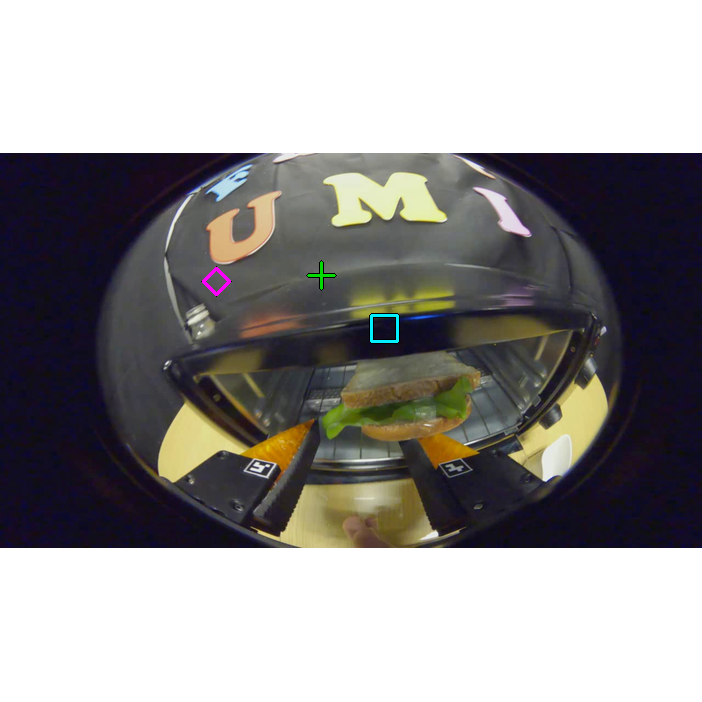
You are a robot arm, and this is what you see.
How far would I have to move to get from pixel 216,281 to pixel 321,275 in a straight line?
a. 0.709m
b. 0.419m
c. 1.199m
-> b.
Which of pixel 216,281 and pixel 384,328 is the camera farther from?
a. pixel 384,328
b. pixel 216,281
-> b.
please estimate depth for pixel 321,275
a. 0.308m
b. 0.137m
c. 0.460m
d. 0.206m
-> c.
